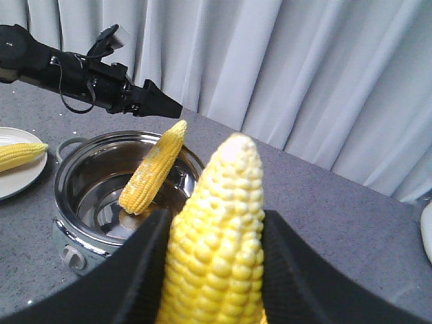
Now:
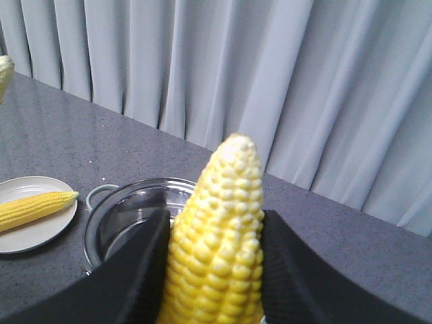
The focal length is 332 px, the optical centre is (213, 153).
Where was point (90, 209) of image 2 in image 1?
[60, 161]
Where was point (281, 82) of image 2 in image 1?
[260, 38]
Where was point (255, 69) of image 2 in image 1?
[235, 24]
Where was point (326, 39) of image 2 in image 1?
out of view
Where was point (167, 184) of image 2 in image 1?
[141, 138]
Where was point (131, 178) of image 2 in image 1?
[103, 133]
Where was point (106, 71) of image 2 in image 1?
[76, 18]
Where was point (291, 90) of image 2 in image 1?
[270, 48]
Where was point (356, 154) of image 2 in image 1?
[329, 115]
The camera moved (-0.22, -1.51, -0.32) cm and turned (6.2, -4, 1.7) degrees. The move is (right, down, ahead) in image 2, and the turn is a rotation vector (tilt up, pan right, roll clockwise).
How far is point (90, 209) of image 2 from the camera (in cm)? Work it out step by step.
Same point in image 1: (60, 161)
Lens distortion: small
With the camera's turn undone = (60, 161) rotated by (-6.2, 4, -1.7) degrees = (87, 201)
Disparity in y = 201 - 209 = -8 px, too small to triangulate
Depth: about 56.0 cm
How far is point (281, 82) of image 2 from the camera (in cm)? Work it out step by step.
Same point in image 1: (260, 38)
Lens distortion: small
With the camera's turn undone = (260, 38) rotated by (-6.2, 4, -1.7) degrees = (279, 74)
Disparity in y = 74 - 82 = -8 px, too small to triangulate
Depth: about 74.0 cm
